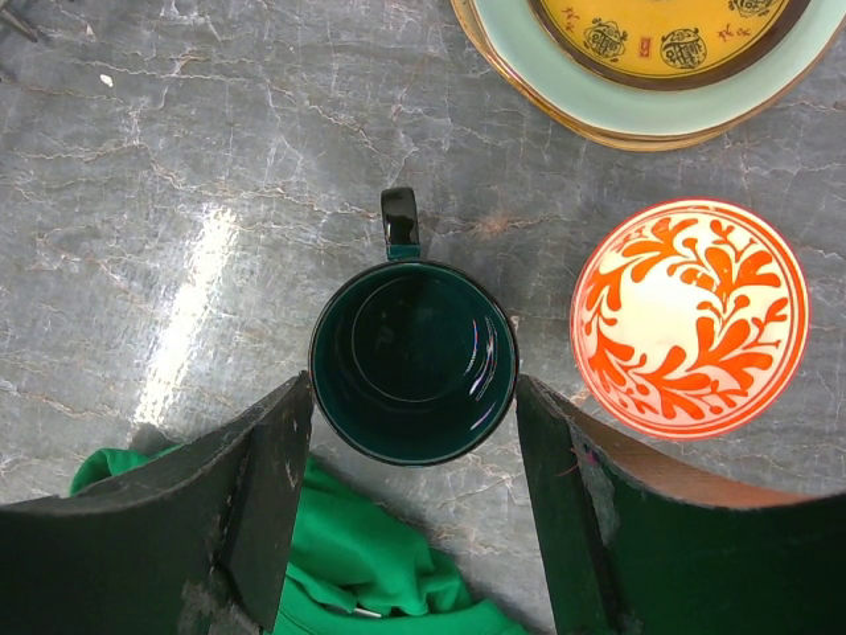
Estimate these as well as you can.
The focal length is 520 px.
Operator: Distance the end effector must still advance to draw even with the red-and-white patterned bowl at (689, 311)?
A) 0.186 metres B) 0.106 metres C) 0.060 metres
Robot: B
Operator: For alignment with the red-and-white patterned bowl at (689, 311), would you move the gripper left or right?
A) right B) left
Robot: A
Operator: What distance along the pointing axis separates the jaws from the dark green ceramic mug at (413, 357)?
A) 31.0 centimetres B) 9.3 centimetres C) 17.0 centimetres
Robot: B
